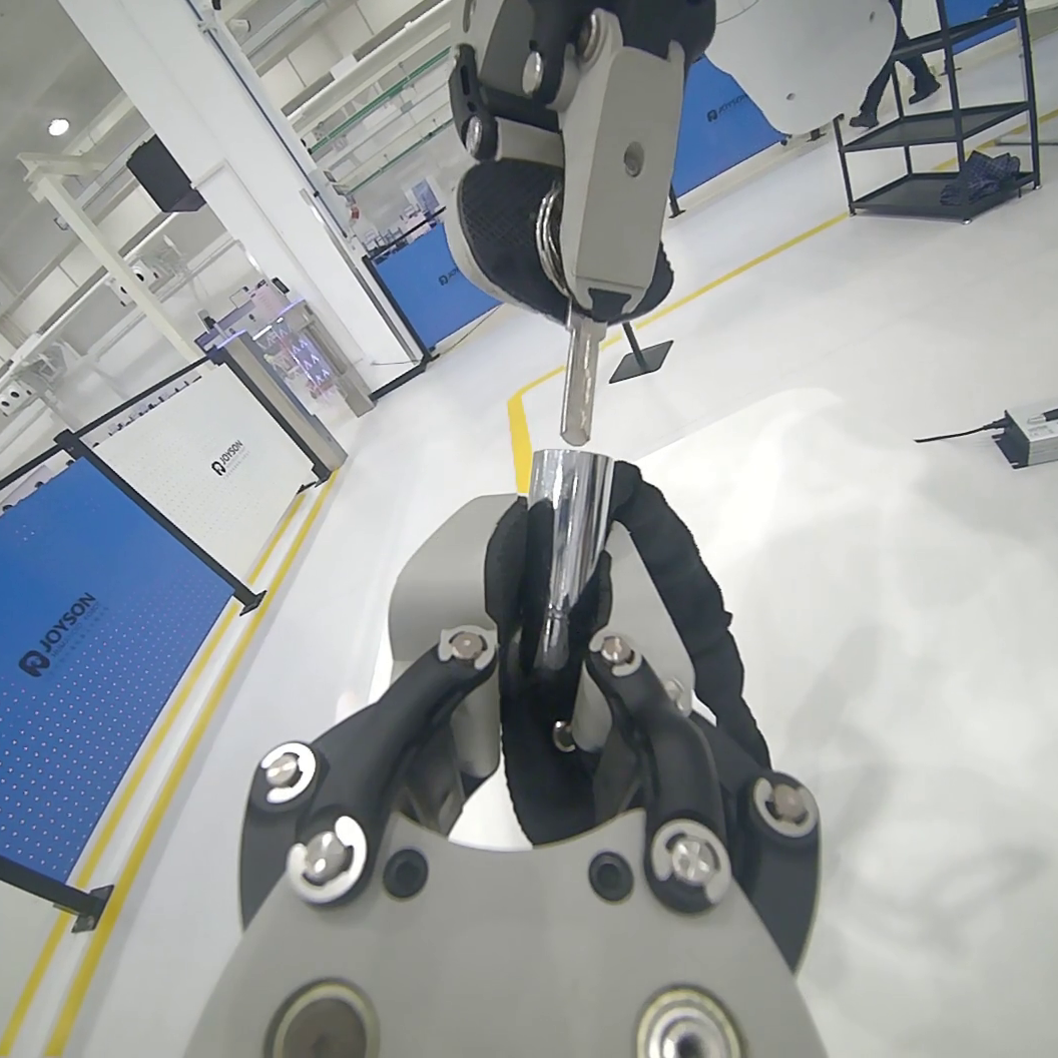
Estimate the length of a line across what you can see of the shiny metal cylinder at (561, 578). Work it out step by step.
Real span ≈ 4.9 cm
Edge pixels: (553, 671), (574, 451)
Span in pixels = √((574 − 553)² + (671 − 451)²) = 221 px
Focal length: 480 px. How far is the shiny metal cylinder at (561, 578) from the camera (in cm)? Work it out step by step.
Distance from the camera = focal length × real span / span in pixels = 480 × 4.9 / 221 = 10.6 cm
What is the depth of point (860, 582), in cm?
34.8
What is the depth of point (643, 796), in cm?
6.9
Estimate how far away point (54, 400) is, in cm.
487.5
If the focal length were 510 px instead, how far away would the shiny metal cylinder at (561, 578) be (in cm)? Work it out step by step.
Distance from the camera = focal length × real span / span in pixels = 510 × 4.9 / 221 = 11.3 cm
